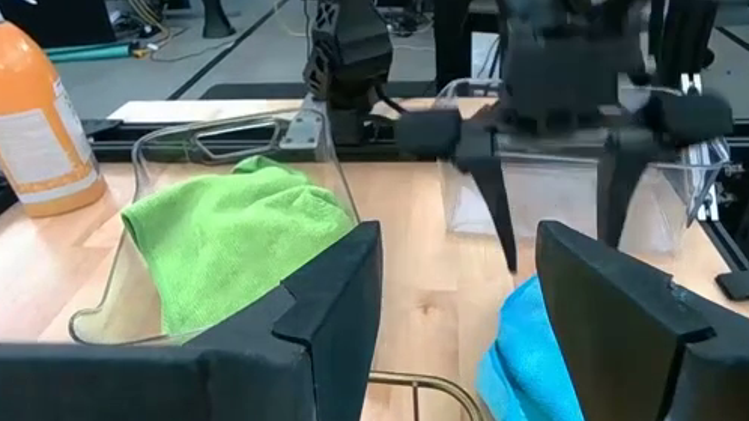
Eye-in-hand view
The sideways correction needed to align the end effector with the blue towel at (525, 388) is 0.058 meters to the right.
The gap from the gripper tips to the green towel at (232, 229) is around 0.273 meters.
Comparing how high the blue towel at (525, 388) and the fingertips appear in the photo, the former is lower.
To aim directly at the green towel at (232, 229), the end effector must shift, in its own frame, down.
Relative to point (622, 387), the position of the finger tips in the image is higher.
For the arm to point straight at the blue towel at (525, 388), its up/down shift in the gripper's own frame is 0.175 meters down.
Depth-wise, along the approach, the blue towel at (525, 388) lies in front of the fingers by 0.138 meters.
